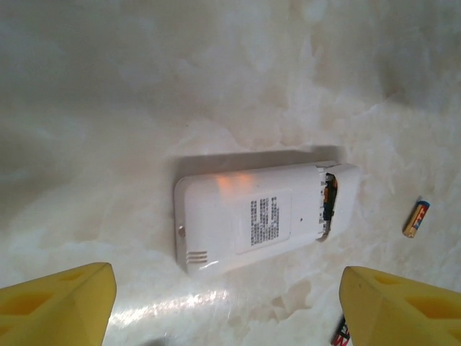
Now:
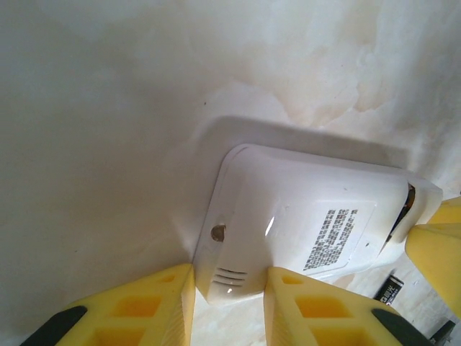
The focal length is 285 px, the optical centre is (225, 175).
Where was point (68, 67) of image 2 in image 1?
[126, 100]
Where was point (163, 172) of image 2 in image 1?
[163, 158]
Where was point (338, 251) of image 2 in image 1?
[276, 228]
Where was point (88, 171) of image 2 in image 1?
[126, 149]
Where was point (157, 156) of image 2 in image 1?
[160, 148]
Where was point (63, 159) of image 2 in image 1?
[116, 140]
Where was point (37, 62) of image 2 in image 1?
[114, 96]
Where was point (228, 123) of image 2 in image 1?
[199, 138]
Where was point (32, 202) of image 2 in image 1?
[98, 159]
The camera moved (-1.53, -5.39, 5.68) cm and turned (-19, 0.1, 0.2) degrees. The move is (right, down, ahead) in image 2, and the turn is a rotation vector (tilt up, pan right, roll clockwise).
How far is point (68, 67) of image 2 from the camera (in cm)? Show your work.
Match in image 1: (126, 100)
Lens distortion: small
Corrected for the turn = (126, 100) rotated by (19, -0.1, -0.2) degrees = (109, -15)
Parallax in y = -15 − 67 = -82 px
Pixels from centre = -15 − 175 = -190 px
Depth = (focal length × move down − pixels from centre × move ahead) ÷ parallax = (285 × (-5.39) − (-190) × 5.68) ÷ (-82) = (-1536.15 − (-1079.2)) ÷ (-82) = -456.95 ÷ (-82) = 5.6 cm
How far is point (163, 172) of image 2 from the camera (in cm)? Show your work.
Match in image 1: (163, 158)
Lens distortion: small
Corrected for the turn = (163, 158) rotated by (19, -0.1, -0.2) degrees = (157, 58)
Parallax in y = 58 − 172 = -114 px
Pixels from centre = 58 − 175 = -117 px
Depth = (focal length × move down − pixels from centre × move ahead) ÷ parallax = (285 × (-5.39) − (-117) × 5.68) ÷ (-114) = (-1536.15 − (-664.56)) ÷ (-114) = -871.59 ÷ (-114) = 7.6 cm
